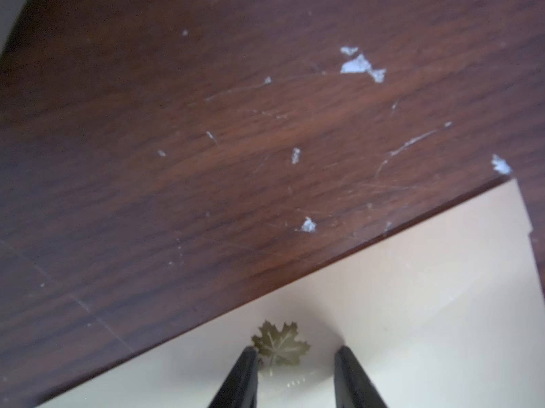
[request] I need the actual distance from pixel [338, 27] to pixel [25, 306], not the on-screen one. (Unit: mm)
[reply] approx. 153 millimeters
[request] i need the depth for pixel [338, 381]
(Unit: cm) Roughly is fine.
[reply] approx. 8 centimeters
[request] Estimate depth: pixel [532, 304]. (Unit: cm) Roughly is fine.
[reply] approx. 8 centimeters
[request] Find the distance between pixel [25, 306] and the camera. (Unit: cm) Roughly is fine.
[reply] approx. 10 centimeters
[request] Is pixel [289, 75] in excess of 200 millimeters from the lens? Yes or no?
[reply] no
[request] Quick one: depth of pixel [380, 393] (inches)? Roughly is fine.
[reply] approx. 4 inches
